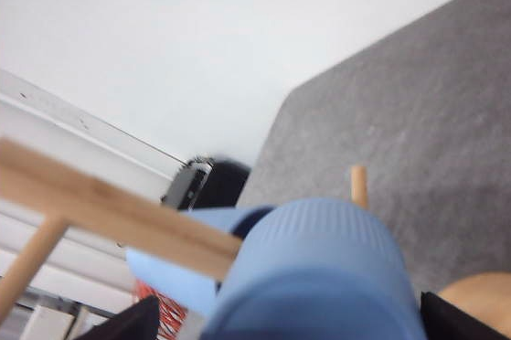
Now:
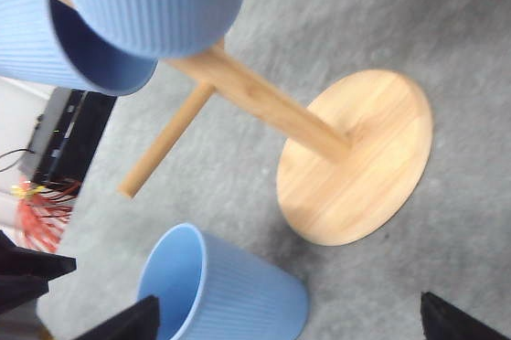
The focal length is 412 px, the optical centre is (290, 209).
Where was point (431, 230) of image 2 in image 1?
out of view
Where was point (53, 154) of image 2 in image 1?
hidden
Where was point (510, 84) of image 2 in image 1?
out of view
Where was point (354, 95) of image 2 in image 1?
[497, 302]
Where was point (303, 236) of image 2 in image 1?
out of view
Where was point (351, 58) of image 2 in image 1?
[488, 246]
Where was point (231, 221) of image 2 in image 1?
out of view
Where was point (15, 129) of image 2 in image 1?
hidden
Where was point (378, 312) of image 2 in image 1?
out of view
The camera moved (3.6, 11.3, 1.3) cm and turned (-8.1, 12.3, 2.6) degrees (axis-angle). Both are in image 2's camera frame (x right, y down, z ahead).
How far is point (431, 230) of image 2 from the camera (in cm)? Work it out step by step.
In image 1: out of view, so can't triangulate
Estimated depth ≈ 27.0 cm
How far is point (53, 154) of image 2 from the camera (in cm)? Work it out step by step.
In image 1: hidden, so can't triangulate
Estimated depth ≈ 150.1 cm
